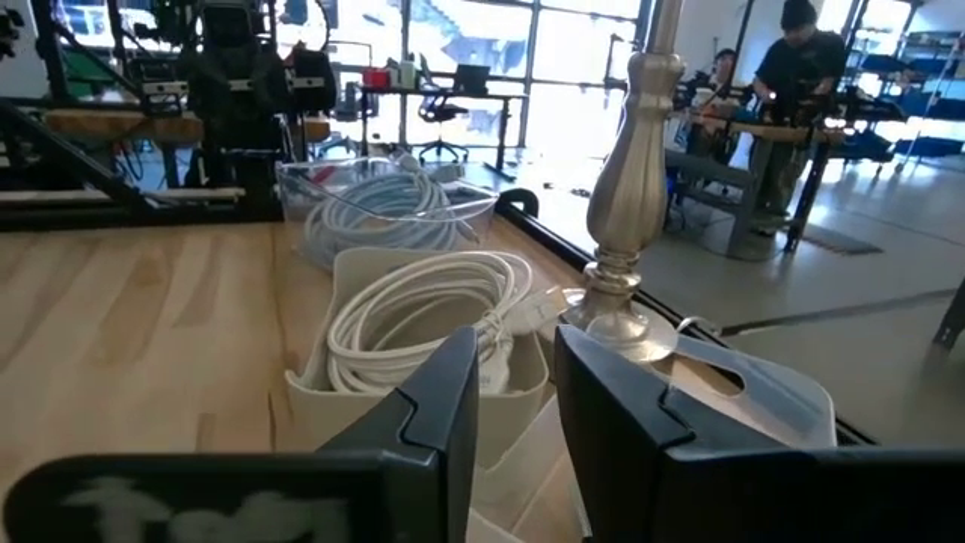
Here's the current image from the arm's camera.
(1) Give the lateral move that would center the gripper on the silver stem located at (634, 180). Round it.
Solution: 10 cm to the right, approximately.
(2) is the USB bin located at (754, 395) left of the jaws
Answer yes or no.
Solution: no
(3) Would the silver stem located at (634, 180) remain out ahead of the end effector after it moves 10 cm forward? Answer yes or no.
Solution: yes
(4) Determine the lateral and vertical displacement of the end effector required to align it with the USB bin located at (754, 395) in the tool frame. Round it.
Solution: Move 16 cm to the right and 12 cm down.
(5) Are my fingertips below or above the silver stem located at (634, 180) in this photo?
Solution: The fingertips appear below the silver stem located at (634, 180) in the photo.
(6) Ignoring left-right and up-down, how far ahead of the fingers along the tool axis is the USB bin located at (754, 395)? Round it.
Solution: 16 cm from the fingertips.
